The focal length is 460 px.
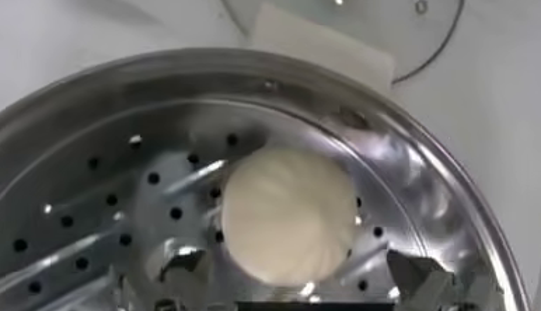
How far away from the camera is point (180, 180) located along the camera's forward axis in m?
0.266

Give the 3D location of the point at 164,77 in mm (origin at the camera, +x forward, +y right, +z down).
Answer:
(212, -49, -36)

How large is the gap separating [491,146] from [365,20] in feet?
0.637

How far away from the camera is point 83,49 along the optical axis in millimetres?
403

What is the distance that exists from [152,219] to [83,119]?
6.6cm

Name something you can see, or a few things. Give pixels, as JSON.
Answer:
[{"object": "steamer", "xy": [7, 170]}]

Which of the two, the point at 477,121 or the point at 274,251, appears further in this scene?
the point at 477,121

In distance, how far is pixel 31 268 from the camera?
0.793ft

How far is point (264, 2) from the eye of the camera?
448 mm

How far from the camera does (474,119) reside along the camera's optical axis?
49.2 centimetres

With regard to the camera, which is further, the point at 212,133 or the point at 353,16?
the point at 353,16

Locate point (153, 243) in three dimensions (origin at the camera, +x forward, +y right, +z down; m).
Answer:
(0.258, -0.065, 0.049)

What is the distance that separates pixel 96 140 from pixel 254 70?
103 mm

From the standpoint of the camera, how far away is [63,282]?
0.801ft

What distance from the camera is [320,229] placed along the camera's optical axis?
0.234 meters

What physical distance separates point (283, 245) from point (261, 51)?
0.320 ft

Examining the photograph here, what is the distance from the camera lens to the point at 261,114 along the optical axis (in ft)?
0.908

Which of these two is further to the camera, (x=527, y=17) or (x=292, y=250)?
(x=527, y=17)
